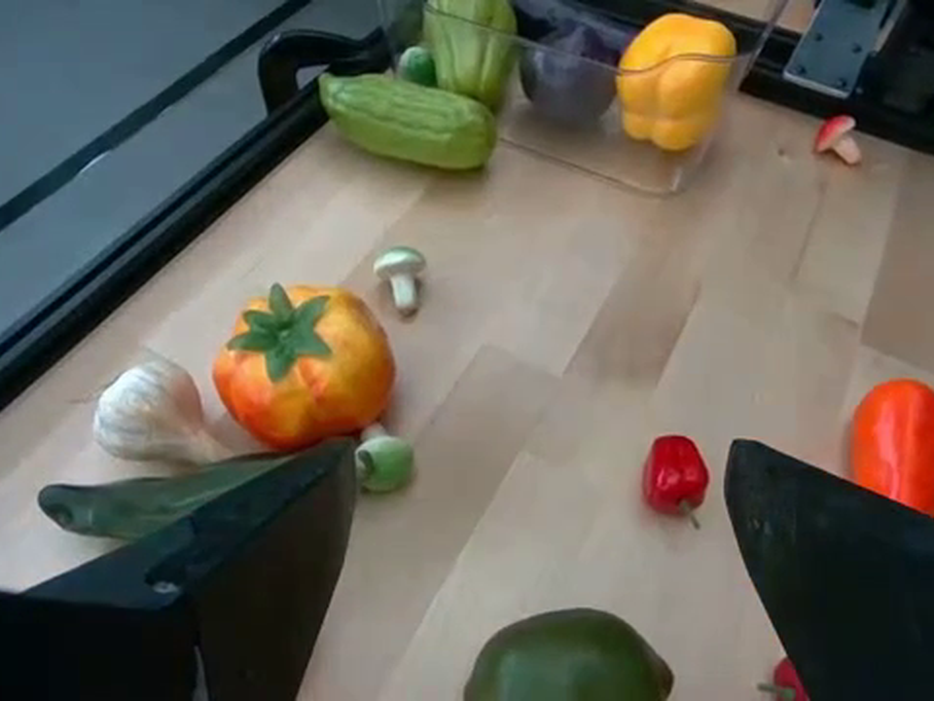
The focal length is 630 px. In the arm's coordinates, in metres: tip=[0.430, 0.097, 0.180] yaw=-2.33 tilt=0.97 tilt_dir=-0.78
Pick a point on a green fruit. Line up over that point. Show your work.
Green fruit: at (569, 655)
Where the gripper would land: (508, 648)
Gap right in the image: about 0.022 m
Gap up in the image: about -0.004 m
Image right, in the arm's axes = (cos(yaw), sin(yaw)) = (cos(-2.33), sin(-2.33)) = (-0.688, -0.725)
Image up, in the arm's axes = (-sin(yaw), cos(yaw)) = (0.725, -0.688)
Move = gap right * image right + gap up * image up = 0.022 * (-0.688, -0.725) + (-0.004) * (0.725, -0.688) = (-0.018, -0.013) m
Goal = tip + move = (0.430, 0.097) + (-0.018, -0.013) = (0.412, 0.084) m
Distance to move = sqrt((-0.018)^2 + (-0.013)^2) = 0.022 m
Lined up before moving (within 0.02 m)? 0.022 >= 0.02, so no
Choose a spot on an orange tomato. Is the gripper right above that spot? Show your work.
Orange tomato: at (304, 361)
Where the gripper would land: (508, 648)
Gap right in the image: about -0.088 m
Gap up in the image: about 0.108 m
Image right, in the arm's axes = (cos(yaw), sin(yaw)) = (cos(-2.33), sin(-2.33)) = (-0.688, -0.725)
Image up, in the arm's axes = (-sin(yaw), cos(yaw)) = (0.725, -0.688)
Move = gap right * image right + gap up * image up = -0.088 * (-0.688, -0.725) + 0.108 * (0.725, -0.688) = (0.139, -0.011) m
Goal = tip + move = (0.430, 0.097) + (0.139, -0.011) = (0.569, 0.086) m
Distance to move = sqrt(0.139^2 + (-0.011)^2) = 0.139 m
Lined up (within 0.02 m)? 0.139 >= 0.02, so no
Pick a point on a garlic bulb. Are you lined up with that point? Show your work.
Garlic bulb: at (148, 409)
Where the gripper would land: (508, 648)
Gap right in the image: about -0.159 m
Gap up in the image: about 0.095 m
Image right, in the arm's axes = (cos(yaw), sin(yaw)) = (cos(-2.33), sin(-2.33)) = (-0.688, -0.725)
Image up, in the arm's axes = (-sin(yaw), cos(yaw)) = (0.725, -0.688)
Move = gap right * image right + gap up * image up = -0.159 * (-0.688, -0.725) + 0.095 * (0.725, -0.688) = (0.178, 0.050) m
Goal = tip + move = (0.430, 0.097) + (0.178, 0.050) = (0.608, 0.147) m
Distance to move = sqrt(0.178^2 + 0.050^2) = 0.185 m
Lined up (within 0.02 m)? 0.185 >= 0.02, so no
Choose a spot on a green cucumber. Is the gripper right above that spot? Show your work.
Green cucumber: at (413, 123)
Where the gripper would land: (508, 648)
Gap right in the image: about -0.056 m
Gap up in the image: about 0.308 m
Image right, in the arm's axes = (cos(yaw), sin(yaw)) = (cos(-2.33), sin(-2.33)) = (-0.688, -0.725)
Image up, in the arm's axes = (-sin(yaw), cos(yaw)) = (0.725, -0.688)
Move = gap right * image right + gap up * image up = -0.056 * (-0.688, -0.725) + 0.308 * (0.725, -0.688) = (0.262, -0.171) m
Goal = tip + move = (0.430, 0.097) + (0.262, -0.171) = (0.692, -0.074) m
Distance to move = sqrt(0.262^2 + (-0.171)^2) = 0.313 m
Lined up (within 0.02 m)? 0.313 >= 0.02, so no
